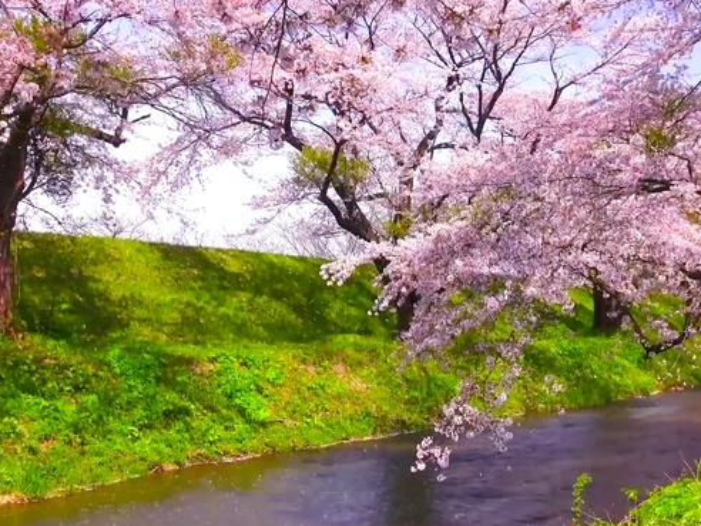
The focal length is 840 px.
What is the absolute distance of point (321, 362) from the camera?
76.8 ft

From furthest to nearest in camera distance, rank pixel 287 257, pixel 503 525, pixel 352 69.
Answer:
1. pixel 287 257
2. pixel 352 69
3. pixel 503 525

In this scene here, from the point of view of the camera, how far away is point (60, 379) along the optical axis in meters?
18.5

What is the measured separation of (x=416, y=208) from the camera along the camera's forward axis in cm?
2296

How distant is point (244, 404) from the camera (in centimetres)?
2035

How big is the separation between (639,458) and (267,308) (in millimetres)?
14966

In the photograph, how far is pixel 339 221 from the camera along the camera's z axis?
2533cm

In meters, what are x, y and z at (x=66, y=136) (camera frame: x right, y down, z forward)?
(-6.67, -3.00, 20.11)

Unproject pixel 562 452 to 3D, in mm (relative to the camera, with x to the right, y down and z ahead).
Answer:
(4683, 4178, 18369)

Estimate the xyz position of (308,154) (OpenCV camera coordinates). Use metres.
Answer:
(-1.22, -3.22, 24.86)

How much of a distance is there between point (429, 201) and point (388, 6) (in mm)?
14708

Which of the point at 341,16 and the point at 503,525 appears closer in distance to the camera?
the point at 341,16

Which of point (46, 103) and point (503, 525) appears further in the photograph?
point (46, 103)

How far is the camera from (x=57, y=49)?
16.9m

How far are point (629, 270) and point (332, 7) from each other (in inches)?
349

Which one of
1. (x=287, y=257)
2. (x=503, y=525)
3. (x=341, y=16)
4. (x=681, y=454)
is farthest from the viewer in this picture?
(x=287, y=257)

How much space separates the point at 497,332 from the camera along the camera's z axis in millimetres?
15735

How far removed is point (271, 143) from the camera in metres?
24.3

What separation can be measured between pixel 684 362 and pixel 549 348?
627 cm

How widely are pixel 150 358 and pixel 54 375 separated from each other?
7.89ft

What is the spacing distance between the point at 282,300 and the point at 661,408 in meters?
13.4

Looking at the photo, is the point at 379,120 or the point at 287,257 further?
the point at 287,257

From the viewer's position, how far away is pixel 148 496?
606 inches
